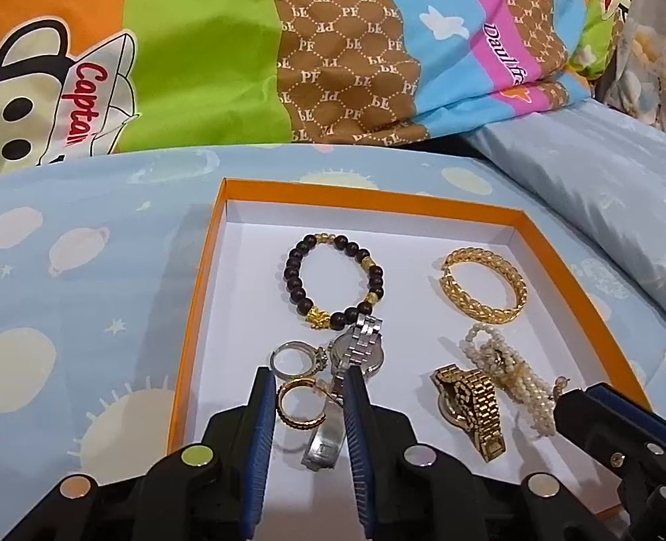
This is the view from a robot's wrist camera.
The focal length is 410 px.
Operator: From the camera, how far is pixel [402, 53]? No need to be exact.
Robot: 37 centimetres from the camera.
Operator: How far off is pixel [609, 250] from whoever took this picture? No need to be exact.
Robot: I'd say 30 centimetres.
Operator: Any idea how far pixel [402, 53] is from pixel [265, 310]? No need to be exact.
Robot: Close to 32 centimetres.
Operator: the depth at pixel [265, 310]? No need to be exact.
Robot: Pixel [265, 310] sits about 19 centimetres away.
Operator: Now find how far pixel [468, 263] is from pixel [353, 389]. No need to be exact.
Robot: My estimate is 17 centimetres.
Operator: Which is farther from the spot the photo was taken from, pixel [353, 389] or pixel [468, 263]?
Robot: Pixel [468, 263] is further.
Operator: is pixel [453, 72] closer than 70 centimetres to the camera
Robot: Yes
